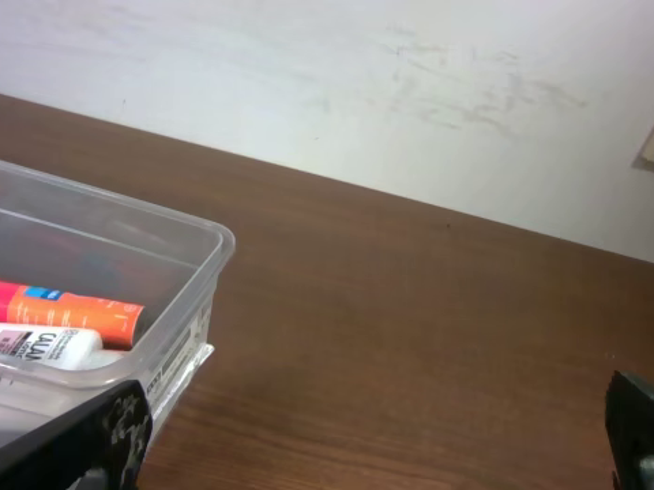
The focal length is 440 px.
[request] Now determine: the point at 26,270 or the point at 124,365, which is farther from the camera?
[reply] point at 26,270
[request] Am I right that the point at 30,263 is closer to the camera than the point at 72,447, or not? Write 1 for yes and 0 for no.
[reply] 0
[request] Estimate depth: the point at 252,325. Answer in cm. Digits only.
[reply] 34.9
[request] Depth check: is the point at 90,438 in front of the point at 391,31 from the camera's point of view? Write 1 for yes and 0 for no.
[reply] 1
[request] What distance is there between the point at 124,365 and the point at 391,31 in cm? Digits only.
[reply] 48.9
[request] How far is it from the point at 72,447 over to the point at 30,263 in cm? Digits only.
[reply] 28.9
[request] Find the distance between the point at 26,270 and the point at 252,325. Answer in cm. Digits only.
[reply] 15.8
